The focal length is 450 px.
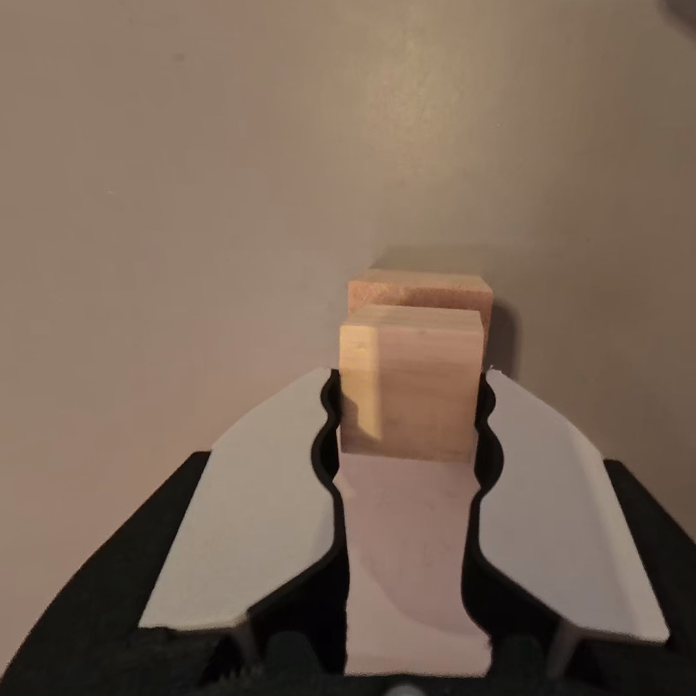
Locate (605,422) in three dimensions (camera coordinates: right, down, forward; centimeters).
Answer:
(12.9, 3.8, 20.3)

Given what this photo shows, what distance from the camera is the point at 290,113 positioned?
199 mm

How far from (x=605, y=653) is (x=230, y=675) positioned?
5.2cm

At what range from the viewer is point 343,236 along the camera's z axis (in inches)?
8.15

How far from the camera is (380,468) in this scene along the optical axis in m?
0.23

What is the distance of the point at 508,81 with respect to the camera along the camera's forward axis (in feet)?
0.59

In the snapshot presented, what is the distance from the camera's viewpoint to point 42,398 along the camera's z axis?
257 mm

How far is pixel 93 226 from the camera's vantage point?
22.8 cm

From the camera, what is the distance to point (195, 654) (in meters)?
0.06

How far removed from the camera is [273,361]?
22.8cm

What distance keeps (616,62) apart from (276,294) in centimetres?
16.4

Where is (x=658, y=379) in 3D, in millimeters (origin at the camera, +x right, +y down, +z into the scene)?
(148, 15, 193)

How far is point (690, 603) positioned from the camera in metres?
0.05

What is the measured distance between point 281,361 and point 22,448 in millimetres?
159

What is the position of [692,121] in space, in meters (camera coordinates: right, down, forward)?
(0.135, -0.087, 0.170)
